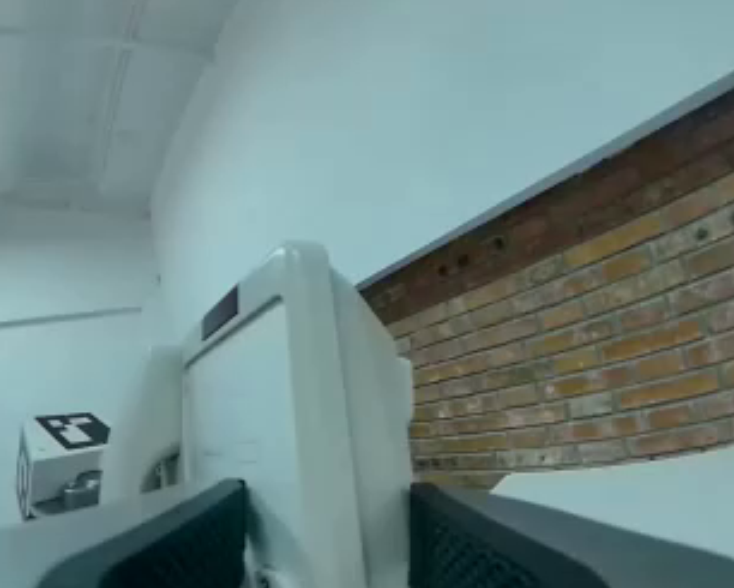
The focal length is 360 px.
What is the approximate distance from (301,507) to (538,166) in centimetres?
82.1

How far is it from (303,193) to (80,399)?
227.3 cm

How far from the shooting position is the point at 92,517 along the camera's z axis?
0.182 ft

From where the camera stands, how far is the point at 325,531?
74 mm

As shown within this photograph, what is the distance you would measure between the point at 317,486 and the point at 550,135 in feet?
2.722

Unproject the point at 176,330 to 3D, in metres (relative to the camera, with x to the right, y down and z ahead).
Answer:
(-1.467, 0.270, 2.569)

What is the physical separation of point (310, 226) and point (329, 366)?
124.4 cm

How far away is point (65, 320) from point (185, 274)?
3.459 feet

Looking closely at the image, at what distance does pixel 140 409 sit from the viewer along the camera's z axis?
119 millimetres

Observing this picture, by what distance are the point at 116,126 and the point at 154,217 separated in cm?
93.8

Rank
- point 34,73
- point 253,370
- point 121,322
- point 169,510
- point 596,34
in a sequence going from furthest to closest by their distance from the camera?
point 121,322 → point 34,73 → point 596,34 → point 253,370 → point 169,510

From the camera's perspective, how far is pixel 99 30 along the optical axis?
137.3 centimetres

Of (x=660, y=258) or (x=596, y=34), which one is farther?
(x=660, y=258)

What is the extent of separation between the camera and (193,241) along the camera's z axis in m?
2.153

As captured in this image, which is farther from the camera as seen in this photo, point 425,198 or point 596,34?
point 425,198

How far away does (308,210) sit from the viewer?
4.237ft

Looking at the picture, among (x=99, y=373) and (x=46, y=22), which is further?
(x=99, y=373)

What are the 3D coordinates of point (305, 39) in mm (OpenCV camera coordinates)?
(-214, -964, 1214)

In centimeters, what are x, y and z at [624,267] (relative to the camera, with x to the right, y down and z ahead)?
(58.2, -6.4, 74.0)

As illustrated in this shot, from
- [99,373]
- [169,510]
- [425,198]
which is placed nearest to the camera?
[169,510]

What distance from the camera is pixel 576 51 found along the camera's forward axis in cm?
63.2

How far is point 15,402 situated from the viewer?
1.774m

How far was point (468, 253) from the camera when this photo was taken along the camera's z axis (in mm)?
1024
